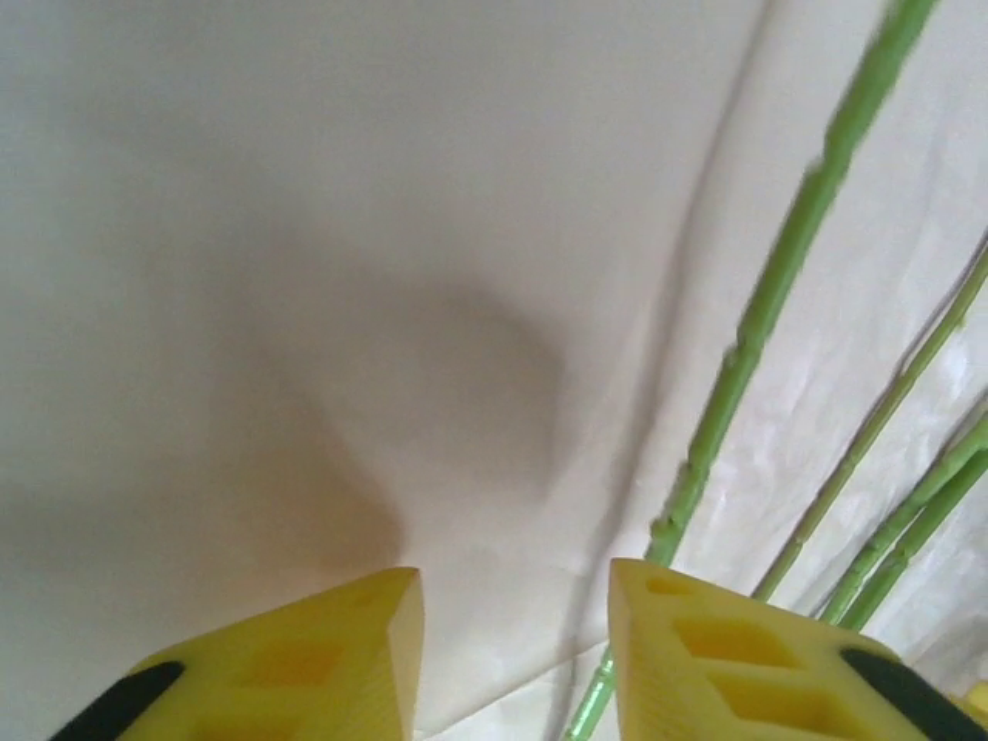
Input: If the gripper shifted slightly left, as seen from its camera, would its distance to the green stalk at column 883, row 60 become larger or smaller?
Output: Larger
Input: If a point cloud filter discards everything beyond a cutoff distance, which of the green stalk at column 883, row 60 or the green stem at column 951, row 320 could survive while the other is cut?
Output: The green stalk
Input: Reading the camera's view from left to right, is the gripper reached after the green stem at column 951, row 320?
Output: No
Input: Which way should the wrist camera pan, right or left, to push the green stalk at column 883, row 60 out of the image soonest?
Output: Left
